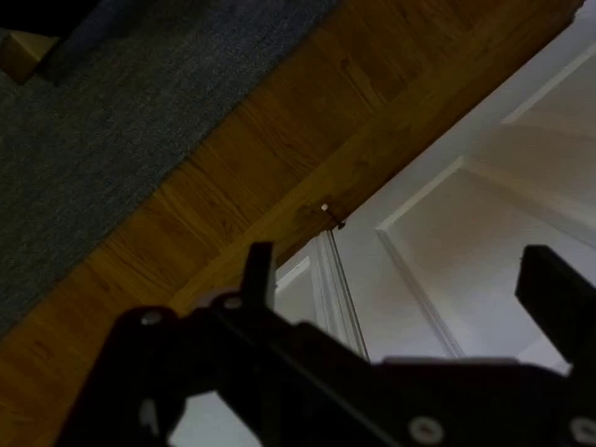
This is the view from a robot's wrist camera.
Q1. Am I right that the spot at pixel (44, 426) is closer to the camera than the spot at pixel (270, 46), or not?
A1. Nope

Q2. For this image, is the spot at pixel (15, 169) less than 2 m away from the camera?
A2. Yep

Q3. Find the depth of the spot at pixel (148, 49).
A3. Approximately 1.24 m

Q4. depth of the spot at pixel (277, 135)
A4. Approximately 1.32 m

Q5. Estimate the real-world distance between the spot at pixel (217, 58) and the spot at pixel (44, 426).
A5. Approximately 1.34 m

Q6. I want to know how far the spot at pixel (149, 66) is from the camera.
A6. Approximately 1.25 m

